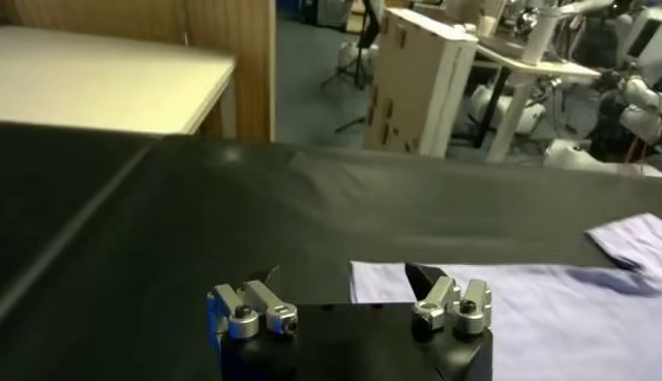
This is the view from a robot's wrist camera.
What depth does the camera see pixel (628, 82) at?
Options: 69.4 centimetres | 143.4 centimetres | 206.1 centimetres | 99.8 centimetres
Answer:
143.4 centimetres
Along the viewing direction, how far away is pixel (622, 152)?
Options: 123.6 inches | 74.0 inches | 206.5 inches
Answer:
74.0 inches
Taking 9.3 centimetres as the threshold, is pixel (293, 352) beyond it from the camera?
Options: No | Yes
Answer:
Yes
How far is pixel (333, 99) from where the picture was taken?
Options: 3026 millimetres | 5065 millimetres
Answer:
3026 millimetres
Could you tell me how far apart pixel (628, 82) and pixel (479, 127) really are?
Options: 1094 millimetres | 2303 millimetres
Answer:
1094 millimetres
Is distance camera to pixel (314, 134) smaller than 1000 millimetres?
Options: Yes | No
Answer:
No
